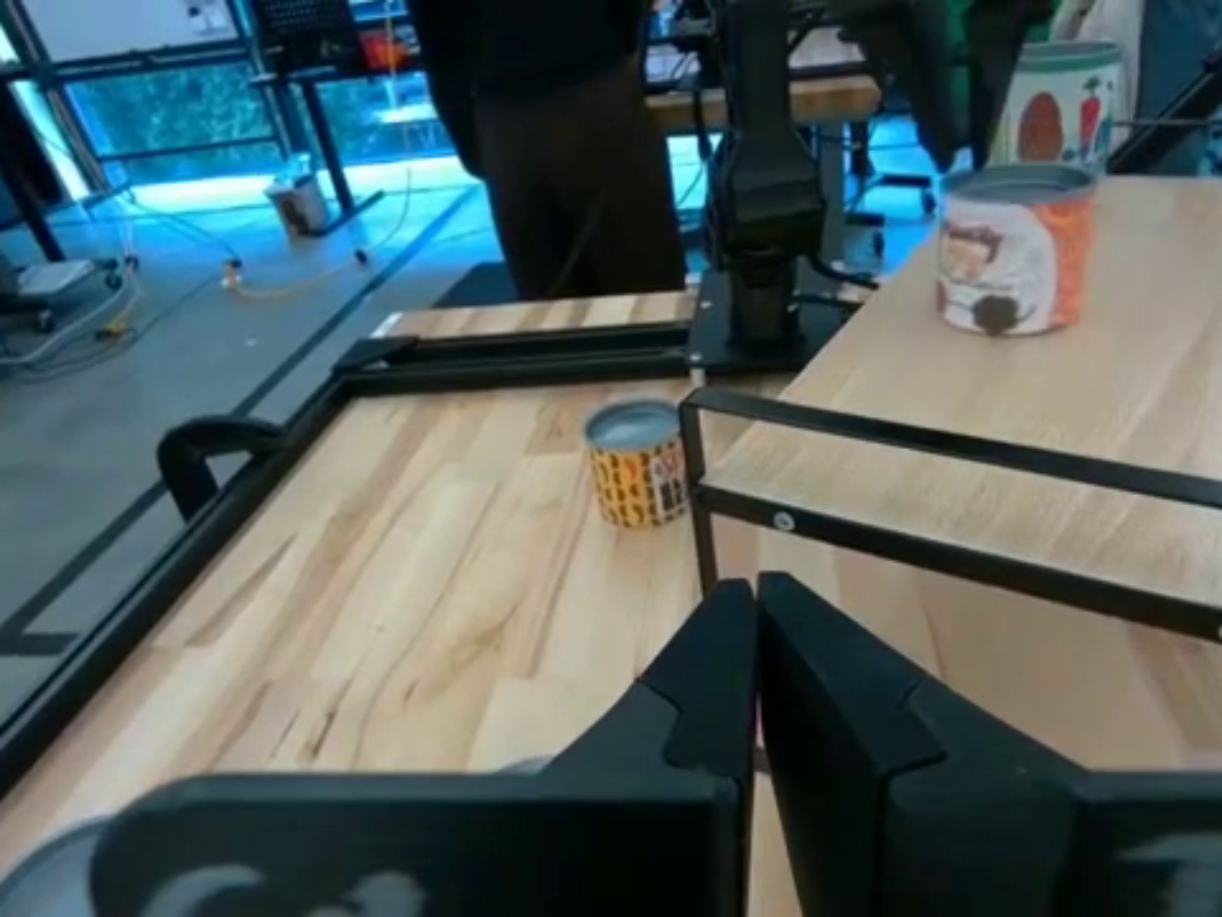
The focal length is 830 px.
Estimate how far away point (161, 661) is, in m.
0.456
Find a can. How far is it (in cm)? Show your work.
Location: (1017, 217)
Edges: (1010, 336), (1020, 165)
Apparent span = sqrt((1020 - 1010)^2 + (336 - 165)^2) = 171 px
Real span: about 7.2 cm
Depth = focal length * real span / apparent span = 830 * 7.2 / 171 = 34.9 cm
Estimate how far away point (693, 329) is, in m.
0.684
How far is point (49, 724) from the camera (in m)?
0.415
